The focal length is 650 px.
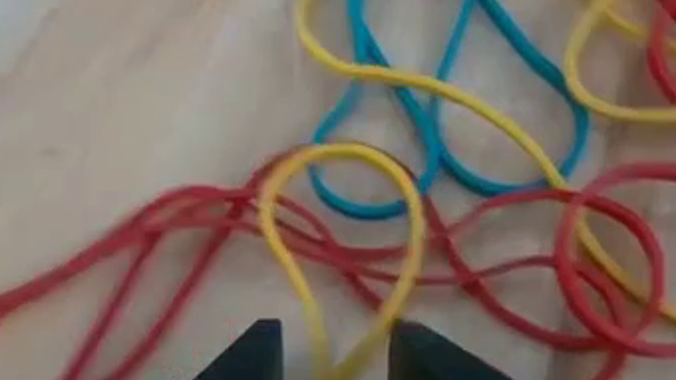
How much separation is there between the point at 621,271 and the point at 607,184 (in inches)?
0.62

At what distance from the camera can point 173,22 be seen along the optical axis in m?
0.15

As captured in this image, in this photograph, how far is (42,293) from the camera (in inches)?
4.82

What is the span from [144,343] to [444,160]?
6.7cm

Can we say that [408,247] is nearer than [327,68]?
Yes

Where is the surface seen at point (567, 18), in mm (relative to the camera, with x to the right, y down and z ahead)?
(48, -36, 146)

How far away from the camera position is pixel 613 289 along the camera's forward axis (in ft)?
0.37

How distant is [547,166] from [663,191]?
0.02m

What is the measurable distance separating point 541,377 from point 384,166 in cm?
4.7

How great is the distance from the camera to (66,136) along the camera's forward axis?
141mm

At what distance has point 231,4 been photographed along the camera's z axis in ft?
0.51

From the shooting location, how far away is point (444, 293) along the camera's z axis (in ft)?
0.38

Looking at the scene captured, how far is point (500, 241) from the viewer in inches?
4.78

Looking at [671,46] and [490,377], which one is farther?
[671,46]

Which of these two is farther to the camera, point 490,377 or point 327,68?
point 327,68

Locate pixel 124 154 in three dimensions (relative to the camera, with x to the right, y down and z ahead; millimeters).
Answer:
(-46, -8, 138)

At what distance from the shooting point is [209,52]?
150 millimetres
